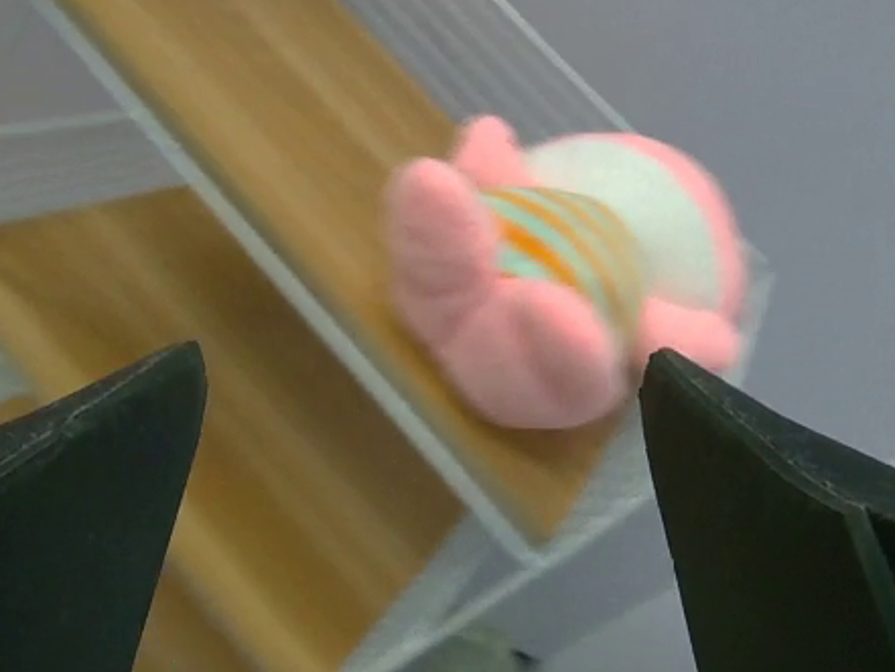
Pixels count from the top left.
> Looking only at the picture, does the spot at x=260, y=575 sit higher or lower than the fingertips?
The spot at x=260, y=575 is lower in the picture.
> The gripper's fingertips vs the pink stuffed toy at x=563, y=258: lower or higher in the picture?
The gripper's fingertips are lower in the picture.
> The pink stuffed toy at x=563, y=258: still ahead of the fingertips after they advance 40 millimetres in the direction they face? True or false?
true
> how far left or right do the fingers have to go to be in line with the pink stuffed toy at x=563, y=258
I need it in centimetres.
Just about 4.3 centimetres right.
